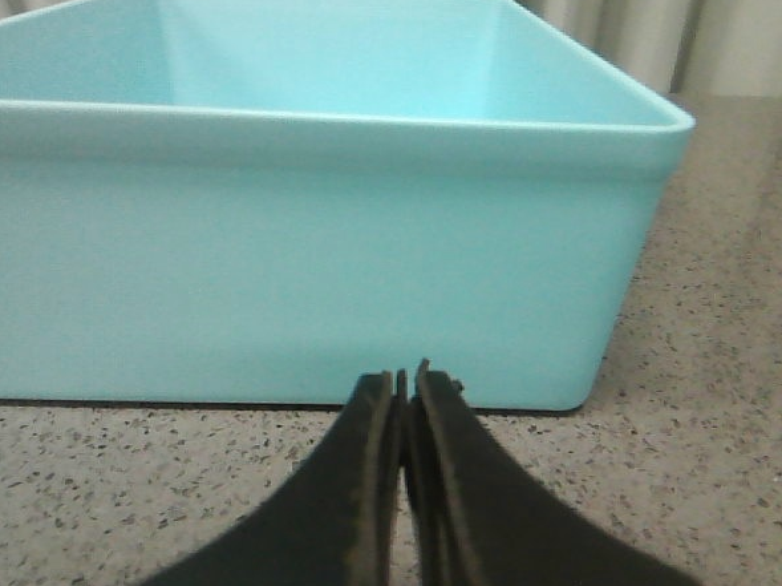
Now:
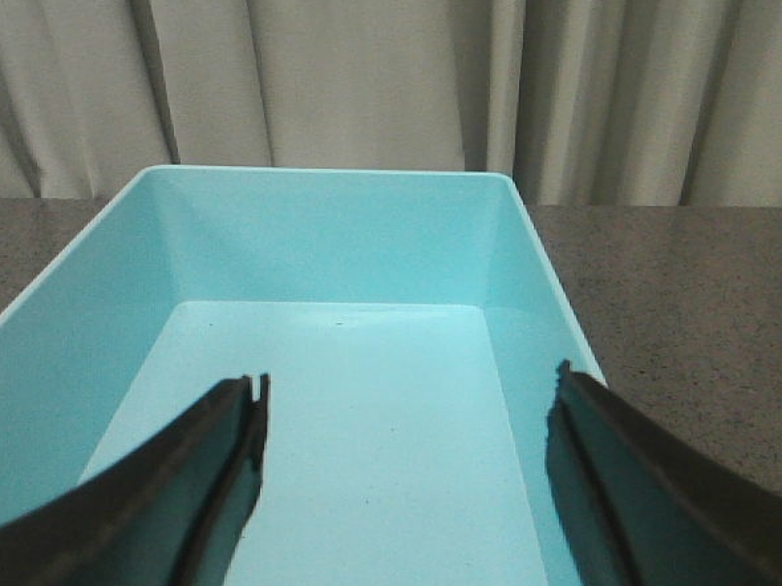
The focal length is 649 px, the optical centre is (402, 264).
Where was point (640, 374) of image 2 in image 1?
hidden
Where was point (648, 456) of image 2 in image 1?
on the gripper
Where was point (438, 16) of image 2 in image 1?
out of view
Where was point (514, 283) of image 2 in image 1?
[512, 79]
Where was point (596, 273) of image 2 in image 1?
hidden
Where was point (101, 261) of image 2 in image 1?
[104, 35]
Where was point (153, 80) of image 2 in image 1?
out of view
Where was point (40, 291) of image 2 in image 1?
[46, 20]
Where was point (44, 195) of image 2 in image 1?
hidden
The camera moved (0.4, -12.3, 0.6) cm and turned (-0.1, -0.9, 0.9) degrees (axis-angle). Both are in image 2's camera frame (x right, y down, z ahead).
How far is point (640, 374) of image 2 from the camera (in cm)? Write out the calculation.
In image 1: hidden, so can't triangulate
Estimated depth: about 41.9 cm
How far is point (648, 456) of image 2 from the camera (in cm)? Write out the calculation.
In image 1: it moves with the camera, so can't triangulate
Estimated depth: about 8.3 cm
